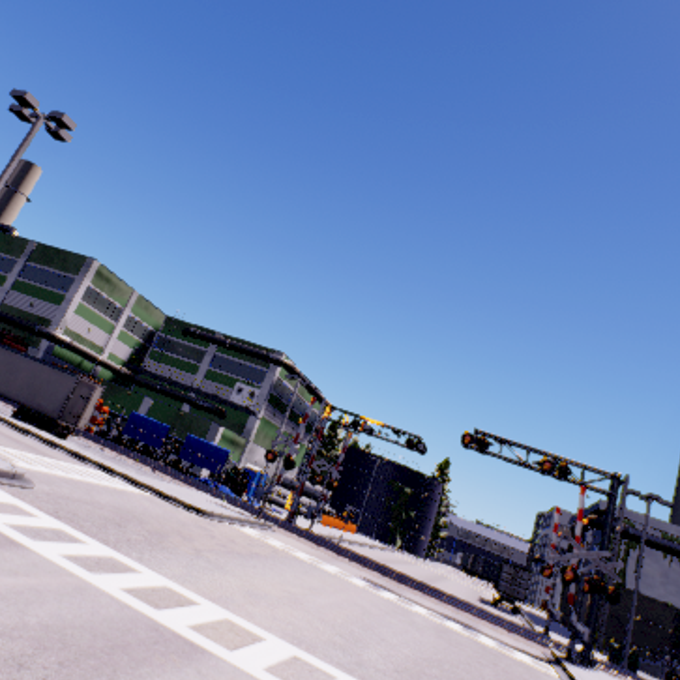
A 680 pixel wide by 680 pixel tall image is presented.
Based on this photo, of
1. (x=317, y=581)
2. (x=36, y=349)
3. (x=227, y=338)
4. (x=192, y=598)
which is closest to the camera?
(x=192, y=598)

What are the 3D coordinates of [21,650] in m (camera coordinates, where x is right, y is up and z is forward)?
(-3.44, -3.25, 6.78)

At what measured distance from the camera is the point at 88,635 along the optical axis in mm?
8076

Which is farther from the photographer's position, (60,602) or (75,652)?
(60,602)

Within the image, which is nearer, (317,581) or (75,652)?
(75,652)

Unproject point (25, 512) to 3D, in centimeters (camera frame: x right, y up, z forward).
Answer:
(-690, -364, 1330)

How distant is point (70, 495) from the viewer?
18.0m

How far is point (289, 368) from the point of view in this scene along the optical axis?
66954 millimetres

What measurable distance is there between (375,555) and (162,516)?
38.6m

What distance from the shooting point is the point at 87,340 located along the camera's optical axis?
2377 inches

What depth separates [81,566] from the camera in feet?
36.3

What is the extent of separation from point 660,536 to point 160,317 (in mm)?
53668

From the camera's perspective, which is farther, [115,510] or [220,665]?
[115,510]

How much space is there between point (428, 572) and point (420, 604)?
39.7m

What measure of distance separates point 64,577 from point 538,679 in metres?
18.0

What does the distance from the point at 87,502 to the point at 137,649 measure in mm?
10784

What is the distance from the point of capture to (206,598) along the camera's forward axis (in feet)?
42.4

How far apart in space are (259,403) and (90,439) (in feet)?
85.0

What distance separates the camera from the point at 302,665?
11.2 meters

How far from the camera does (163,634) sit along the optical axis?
949 centimetres

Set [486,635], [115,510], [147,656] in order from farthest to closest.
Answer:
[486,635]
[115,510]
[147,656]

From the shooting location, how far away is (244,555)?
2141 centimetres

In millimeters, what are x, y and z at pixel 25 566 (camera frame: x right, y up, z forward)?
(-4931, -3430, 9640)
